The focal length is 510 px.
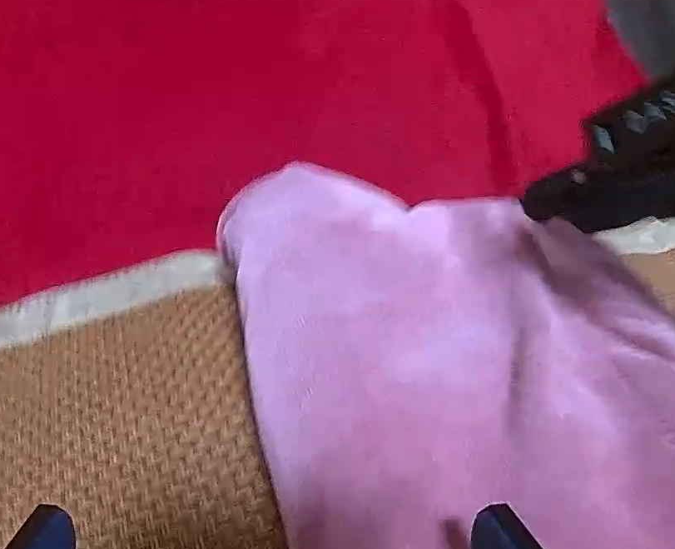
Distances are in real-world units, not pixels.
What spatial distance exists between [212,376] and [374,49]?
334 mm

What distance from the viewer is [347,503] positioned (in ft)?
0.482

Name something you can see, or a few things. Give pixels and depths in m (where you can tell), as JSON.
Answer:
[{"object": "woven tan mat", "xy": [71, 445], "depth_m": 0.227}, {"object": "red blanket", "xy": [106, 45], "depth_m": 0.387}, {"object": "pink corduroy garment", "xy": [480, 393]}]

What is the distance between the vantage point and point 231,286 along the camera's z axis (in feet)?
1.124

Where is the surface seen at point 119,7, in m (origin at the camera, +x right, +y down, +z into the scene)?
(-0.184, -0.254, 0.390)

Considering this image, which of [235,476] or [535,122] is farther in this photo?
[535,122]

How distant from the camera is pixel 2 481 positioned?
0.204m

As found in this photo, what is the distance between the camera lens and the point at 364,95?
0.435 meters

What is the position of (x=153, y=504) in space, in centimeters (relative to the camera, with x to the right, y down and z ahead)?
(-8.1, 10.1, 20.0)

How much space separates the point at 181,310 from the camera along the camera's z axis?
1.048 feet

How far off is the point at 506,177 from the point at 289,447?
0.367m

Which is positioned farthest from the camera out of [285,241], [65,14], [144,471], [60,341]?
[65,14]

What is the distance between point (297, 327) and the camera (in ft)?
0.681

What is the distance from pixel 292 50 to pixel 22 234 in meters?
0.278

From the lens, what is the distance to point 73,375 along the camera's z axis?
10.68 inches

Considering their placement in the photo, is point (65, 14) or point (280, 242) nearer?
point (280, 242)

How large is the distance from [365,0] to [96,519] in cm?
47.4

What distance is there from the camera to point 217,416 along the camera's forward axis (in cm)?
24.5
